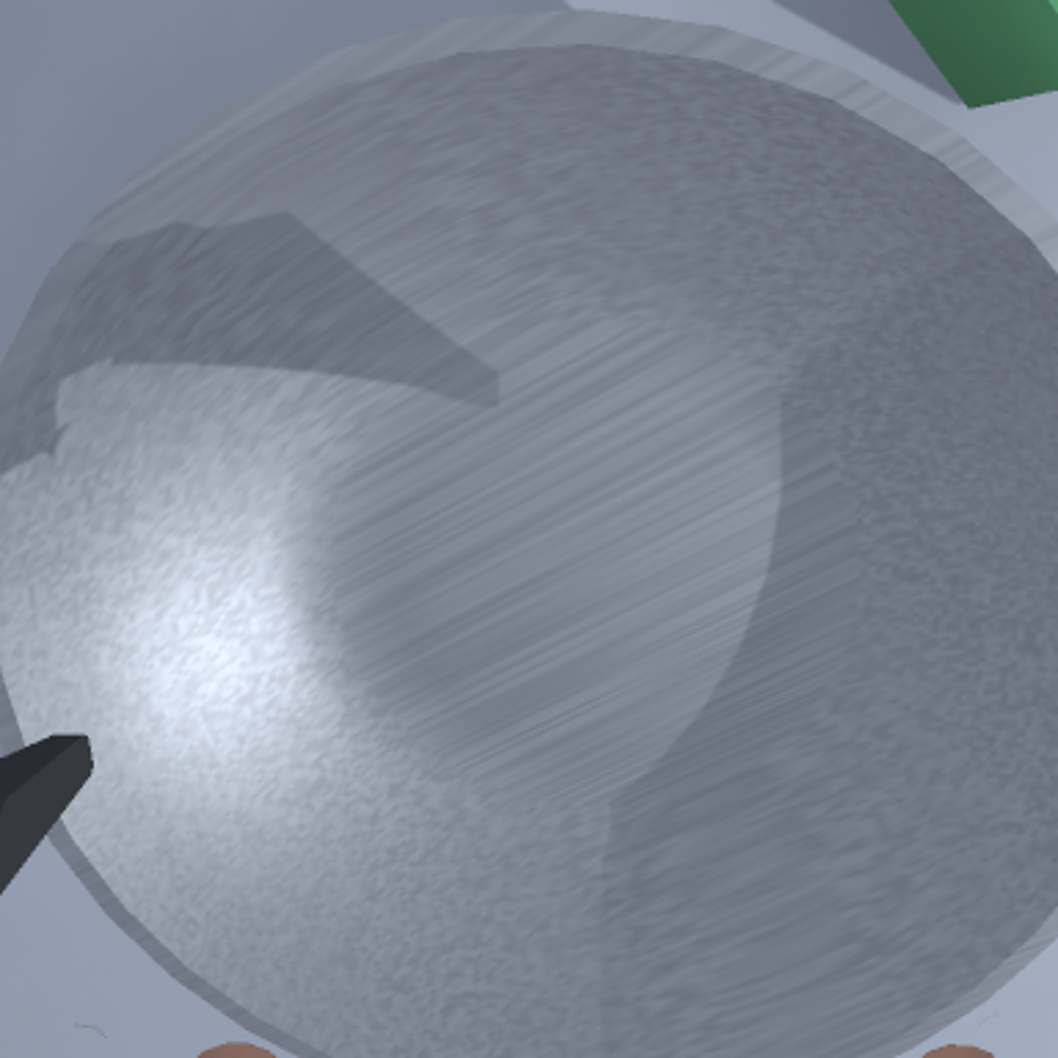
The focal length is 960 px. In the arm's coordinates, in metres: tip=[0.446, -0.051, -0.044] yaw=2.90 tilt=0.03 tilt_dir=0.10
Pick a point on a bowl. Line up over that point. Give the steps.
Bowl: at (582, 552)
Spot straight below the gripper: (621, 564)
Error right in the picture ≈ -0.006 m
Error up in the picture ≈ 0.002 m
Picture right, in the arm's axes = (cos(yaw), sin(yaw)) = (cos(2.90), sin(2.90)) = (-0.971, 0.239)
Picture up, in the arm's axes = (-sin(yaw), cos(yaw)) = (-0.239, -0.971)
Move = error right × picture right + error up × picture up = -0.006 × (-0.971, 0.239) + 0.002 × (-0.239, -0.971) = (0.005, -0.003) m
New position = tip + move = (0.446, -0.051) + (0.005, -0.003) = (0.451, -0.054) m
Length of the move = √(0.005² + (-0.003)²) = 0.006 m
Lined up before the move (within 0.02 m)? 0.006 < 0.02, so yes
